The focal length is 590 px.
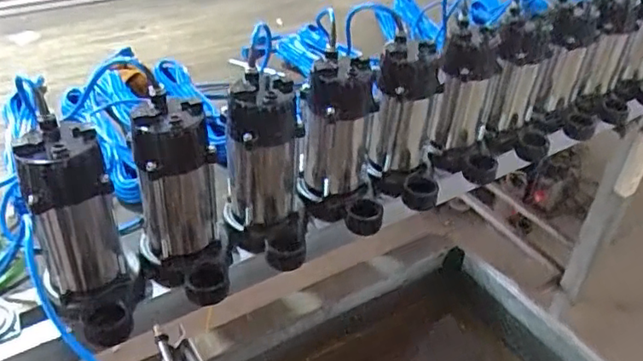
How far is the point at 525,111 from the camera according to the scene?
1115 mm

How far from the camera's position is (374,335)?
0.887 meters

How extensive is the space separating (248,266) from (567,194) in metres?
1.915

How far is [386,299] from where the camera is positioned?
905 mm

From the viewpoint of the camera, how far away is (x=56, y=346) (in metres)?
0.721

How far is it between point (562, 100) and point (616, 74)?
0.559 feet

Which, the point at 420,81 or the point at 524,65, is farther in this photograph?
the point at 524,65

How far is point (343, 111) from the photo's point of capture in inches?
32.65

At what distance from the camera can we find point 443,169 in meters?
1.044

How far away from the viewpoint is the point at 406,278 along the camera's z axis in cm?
85.1

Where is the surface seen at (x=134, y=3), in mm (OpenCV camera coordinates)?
(-549, -519, 1734)

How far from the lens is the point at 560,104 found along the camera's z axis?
3.928 ft

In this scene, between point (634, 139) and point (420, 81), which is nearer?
point (420, 81)

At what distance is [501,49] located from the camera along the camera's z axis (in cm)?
98.2

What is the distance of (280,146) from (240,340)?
25.4cm

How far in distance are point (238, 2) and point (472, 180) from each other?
3.135 ft

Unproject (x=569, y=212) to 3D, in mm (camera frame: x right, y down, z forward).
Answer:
(1011, 130, 2412)

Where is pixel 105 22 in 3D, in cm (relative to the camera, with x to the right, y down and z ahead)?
(-55.2, -40.4, 150.9)

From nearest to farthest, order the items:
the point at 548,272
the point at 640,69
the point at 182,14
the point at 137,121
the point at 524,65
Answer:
the point at 137,121, the point at 524,65, the point at 640,69, the point at 182,14, the point at 548,272

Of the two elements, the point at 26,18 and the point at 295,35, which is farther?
the point at 26,18

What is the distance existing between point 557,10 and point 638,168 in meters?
0.618

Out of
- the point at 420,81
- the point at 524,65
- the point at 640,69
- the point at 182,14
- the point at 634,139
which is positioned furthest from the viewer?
the point at 182,14

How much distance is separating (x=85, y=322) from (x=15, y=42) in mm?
974
